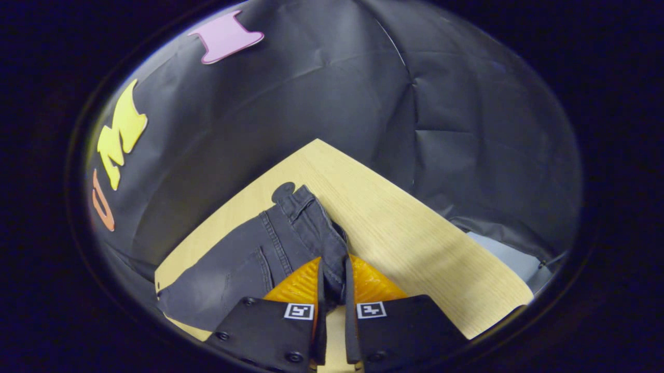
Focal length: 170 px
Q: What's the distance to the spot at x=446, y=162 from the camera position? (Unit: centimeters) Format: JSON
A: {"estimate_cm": 58.3}
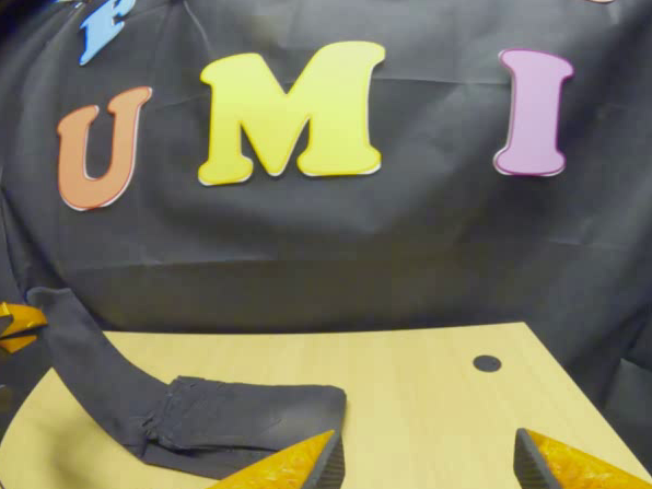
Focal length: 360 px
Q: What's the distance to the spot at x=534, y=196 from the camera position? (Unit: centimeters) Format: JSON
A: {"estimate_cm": 63.7}
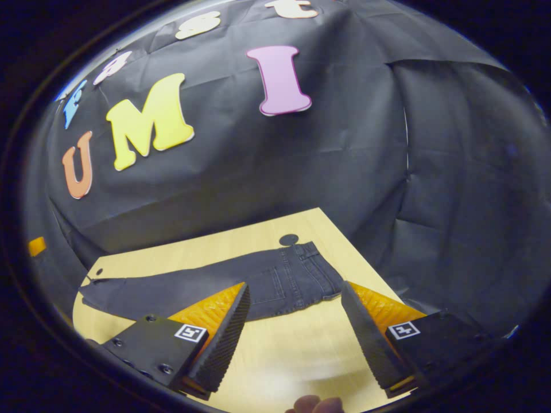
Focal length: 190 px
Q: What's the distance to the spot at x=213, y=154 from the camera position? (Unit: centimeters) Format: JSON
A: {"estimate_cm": 52.9}
